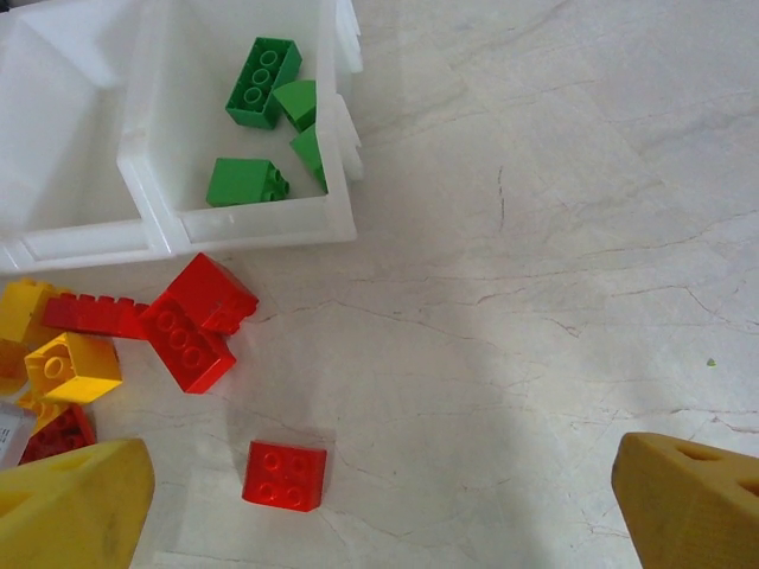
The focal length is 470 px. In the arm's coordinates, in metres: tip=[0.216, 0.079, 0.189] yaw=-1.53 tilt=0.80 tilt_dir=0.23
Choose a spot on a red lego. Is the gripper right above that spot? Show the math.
Red lego: pixel (282, 474)
Where the gripper would land: (444, 449)
Offset right in the image ≈ -0.087 m
Offset up in the image ≈ -0.012 m
Image right, in the arm's axes = (cos(yaw), sin(yaw)) = (cos(-1.53), sin(-1.53)) = (0.041, -0.999)
Image up, in the arm's axes = (-sin(yaw), cos(yaw)) = (0.999, 0.041)
Move = offset right · image right + offset up · image up = -0.087 · (0.041, -0.999) + (-0.012) · (0.999, 0.041) = (-0.016, 0.086) m
New position = tip + move = (0.216, 0.079) + (-0.016, 0.086) = (0.200, 0.165) m
Length of the move = √((-0.016)² + 0.086²) = 0.087 m
Lined up (within 0.02 m)? 0.087 ≥ 0.02, so no
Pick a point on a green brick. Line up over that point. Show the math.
Green brick: pixel (273, 64)
Where the gripper would land: (444, 449)
Offset right in the image ≈ -0.104 m
Offset up in the image ≈ 0.261 m
Image right, in the arm's axes = (cos(yaw), sin(yaw)) = (cos(-1.53), sin(-1.53)) = (0.041, -0.999)
Image up, in the arm's axes = (-sin(yaw), cos(yaw)) = (0.999, 0.041)
Move = offset right · image right + offset up · image up = -0.104 · (0.041, -0.999) + 0.261 · (0.999, 0.041) = (0.256, 0.115) m
New position = tip + move = (0.216, 0.079) + (0.256, 0.115) = (0.472, 0.194) m
Length of the move = √(0.256² + 0.115²) = 0.281 m
Lined up to begin with (within 0.02 m)? 0.281 ≥ 0.02, so no
